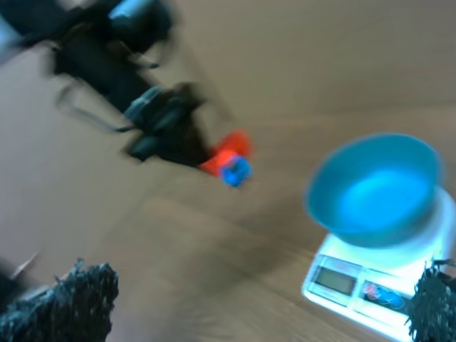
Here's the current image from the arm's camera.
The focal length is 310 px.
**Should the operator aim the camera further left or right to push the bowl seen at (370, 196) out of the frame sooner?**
Left

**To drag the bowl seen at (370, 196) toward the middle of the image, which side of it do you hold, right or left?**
Left

